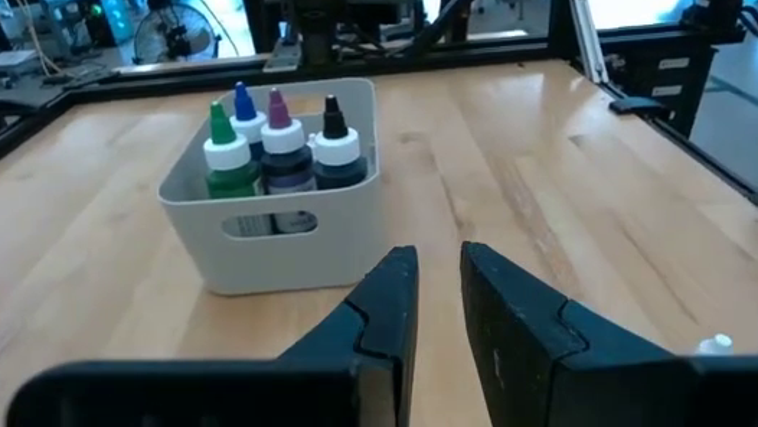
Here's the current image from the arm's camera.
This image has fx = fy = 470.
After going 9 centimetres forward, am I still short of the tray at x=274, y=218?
yes

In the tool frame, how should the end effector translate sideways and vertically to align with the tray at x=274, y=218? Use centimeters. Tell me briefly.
Move 8.2 centimetres to the left and 6.8 centimetres down.

